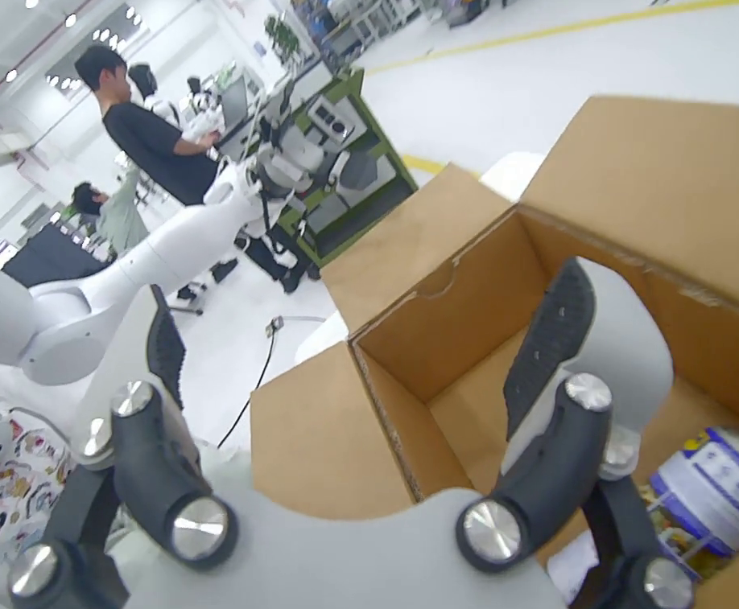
The actual distance between the point at (132, 3) and the point at (233, 28) is close to 4.5 feet.
Measured from the camera, the point at (171, 170) is 5.3 feet away.
From where the picture was taken, the point at (421, 348) is about 1.5 feet away.
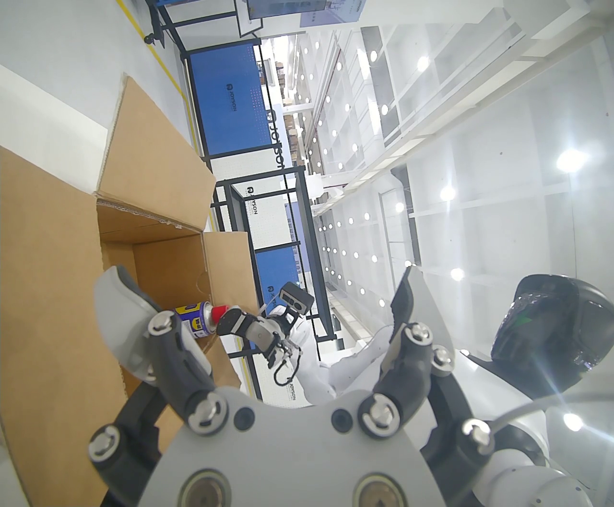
The actual distance between the point at (72, 462) and the spray can near (197, 321) is close to 1.0 feet.
Measured from the camera, the point at (72, 462) is 0.4 feet away.
From where the picture was taken, the point at (382, 126) is about 15.1 feet away.
